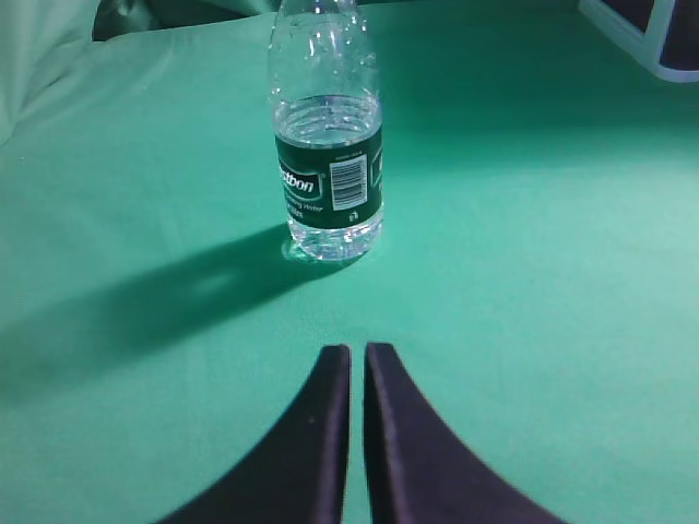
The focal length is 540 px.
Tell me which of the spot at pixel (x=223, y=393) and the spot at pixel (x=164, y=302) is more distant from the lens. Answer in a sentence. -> That would be the spot at pixel (x=164, y=302).
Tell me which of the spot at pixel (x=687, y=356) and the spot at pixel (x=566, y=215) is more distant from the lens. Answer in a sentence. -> That would be the spot at pixel (x=566, y=215).
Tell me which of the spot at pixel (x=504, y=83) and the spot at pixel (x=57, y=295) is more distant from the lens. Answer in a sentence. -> That would be the spot at pixel (x=504, y=83).
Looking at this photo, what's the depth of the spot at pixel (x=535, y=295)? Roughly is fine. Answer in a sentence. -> I'd estimate 306 mm.
